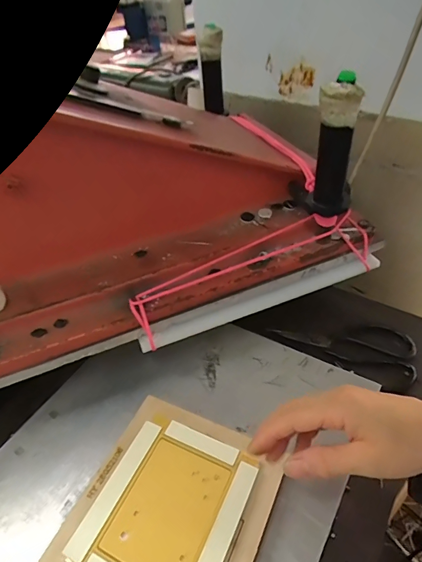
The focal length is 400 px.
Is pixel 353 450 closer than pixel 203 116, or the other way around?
pixel 353 450

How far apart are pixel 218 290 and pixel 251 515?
0.218 metres

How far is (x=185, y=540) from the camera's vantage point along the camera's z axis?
1.052 feet

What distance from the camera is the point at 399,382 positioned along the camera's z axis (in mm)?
483

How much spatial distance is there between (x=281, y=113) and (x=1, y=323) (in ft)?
1.816

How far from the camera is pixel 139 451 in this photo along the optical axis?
1.241ft

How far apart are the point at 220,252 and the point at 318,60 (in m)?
0.378

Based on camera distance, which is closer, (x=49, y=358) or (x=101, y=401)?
(x=49, y=358)

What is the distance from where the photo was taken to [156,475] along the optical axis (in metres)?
0.360

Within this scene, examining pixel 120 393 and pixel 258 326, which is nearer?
pixel 120 393

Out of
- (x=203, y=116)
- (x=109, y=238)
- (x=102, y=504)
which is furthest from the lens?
(x=203, y=116)

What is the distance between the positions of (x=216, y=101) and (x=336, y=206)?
0.313 m

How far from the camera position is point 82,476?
15.31 inches

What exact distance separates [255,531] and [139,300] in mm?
239

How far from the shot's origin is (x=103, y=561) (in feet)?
1.028

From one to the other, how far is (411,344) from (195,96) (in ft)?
1.921

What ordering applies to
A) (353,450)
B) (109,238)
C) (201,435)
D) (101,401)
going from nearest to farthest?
(353,450) → (201,435) → (101,401) → (109,238)

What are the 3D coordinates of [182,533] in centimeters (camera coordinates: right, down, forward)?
(-2.3, 20.8, 32.5)

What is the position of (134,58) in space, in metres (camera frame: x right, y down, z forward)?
(-0.457, -1.330, 2.355)

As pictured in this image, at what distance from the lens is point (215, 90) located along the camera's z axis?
0.633 m

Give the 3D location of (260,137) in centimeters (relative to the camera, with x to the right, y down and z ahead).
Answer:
(6.8, -19.9, 54.6)

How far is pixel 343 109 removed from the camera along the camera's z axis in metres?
0.363

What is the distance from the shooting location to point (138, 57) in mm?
2347
